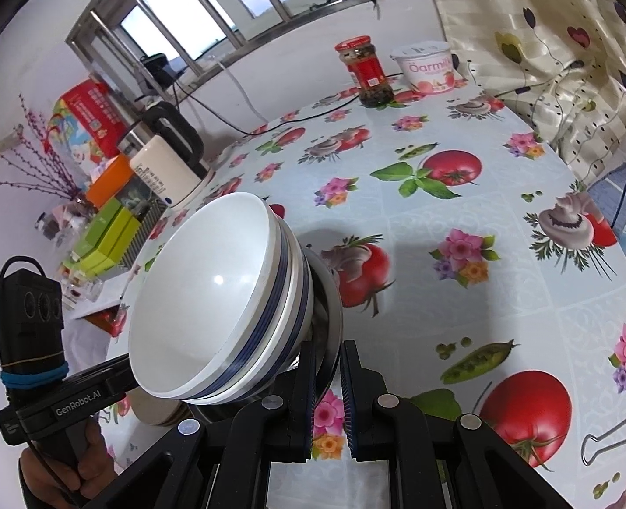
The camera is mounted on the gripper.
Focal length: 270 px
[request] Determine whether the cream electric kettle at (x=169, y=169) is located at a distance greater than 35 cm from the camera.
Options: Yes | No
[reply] Yes
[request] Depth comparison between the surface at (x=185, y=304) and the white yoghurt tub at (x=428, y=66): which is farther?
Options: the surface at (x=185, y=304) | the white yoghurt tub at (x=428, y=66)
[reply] the white yoghurt tub at (x=428, y=66)
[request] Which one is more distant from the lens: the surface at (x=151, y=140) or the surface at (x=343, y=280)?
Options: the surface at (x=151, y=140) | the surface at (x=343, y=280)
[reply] the surface at (x=151, y=140)
